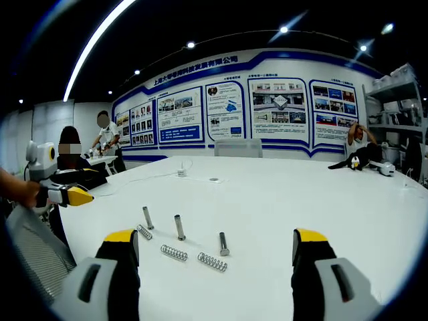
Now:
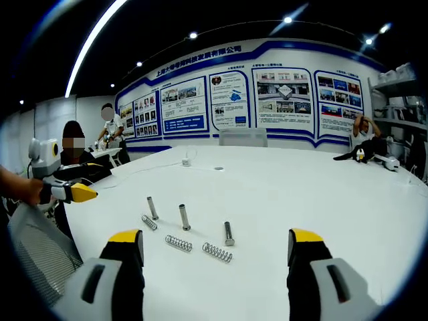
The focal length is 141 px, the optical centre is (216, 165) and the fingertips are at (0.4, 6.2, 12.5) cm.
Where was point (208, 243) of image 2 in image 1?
[204, 253]
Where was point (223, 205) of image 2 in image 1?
[217, 216]
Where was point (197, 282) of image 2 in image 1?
[193, 291]
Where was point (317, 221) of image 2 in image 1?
[316, 226]
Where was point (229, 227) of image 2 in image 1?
[224, 237]
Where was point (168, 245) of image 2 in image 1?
[164, 255]
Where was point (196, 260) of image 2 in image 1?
[192, 269]
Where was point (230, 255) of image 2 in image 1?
[225, 265]
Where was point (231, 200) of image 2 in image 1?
[226, 211]
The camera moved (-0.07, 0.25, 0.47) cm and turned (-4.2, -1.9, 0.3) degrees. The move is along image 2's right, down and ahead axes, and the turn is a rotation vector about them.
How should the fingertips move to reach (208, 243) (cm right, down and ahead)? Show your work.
Match in image 1: (204, 253)
Lens distortion: too large to triangulate
Depth by eye ~ 21.4 cm
Right of the camera ~ -1.3 cm
Down from the camera ~ 13.3 cm
Offset = (right, down, depth) - fingertips = (-1.3, 13.3, 21.4) - (0.4, 6.2, 12.5) = (-1.7, 7.1, 8.9) cm
Is that point where the fingertips would close? no
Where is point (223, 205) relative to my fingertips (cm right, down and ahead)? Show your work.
Match in image 1: (217, 216)
Lens distortion: small
Without the rotation = (217, 216) rotated by (4.2, 1.9, -0.3) degrees = (222, 205)
Parallax in x = 222 - 223 = -1 px, too small to triangulate
Depth by eye ~ 34.9 cm
Right of the camera ~ 1.6 cm
Down from the camera ~ 10.2 cm
Offset = (right, down, depth) - fingertips = (1.6, 10.2, 34.9) - (0.4, 6.2, 12.5) = (1.2, 4.0, 22.4) cm
Is that point where the fingertips would close? no
